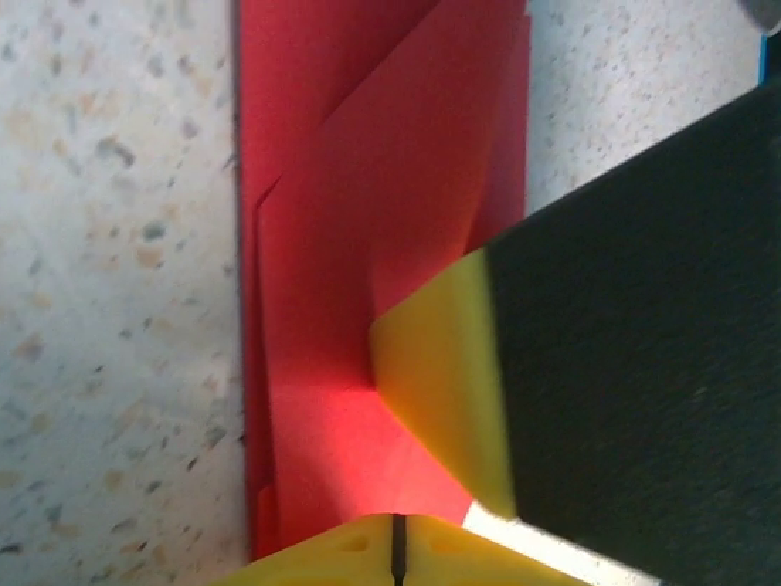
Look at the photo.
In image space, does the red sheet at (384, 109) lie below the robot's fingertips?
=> no
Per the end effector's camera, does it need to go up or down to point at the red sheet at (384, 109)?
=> up
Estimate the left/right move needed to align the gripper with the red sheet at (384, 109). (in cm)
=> 0.4 to the left
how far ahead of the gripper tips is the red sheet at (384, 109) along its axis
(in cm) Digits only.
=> 4.7
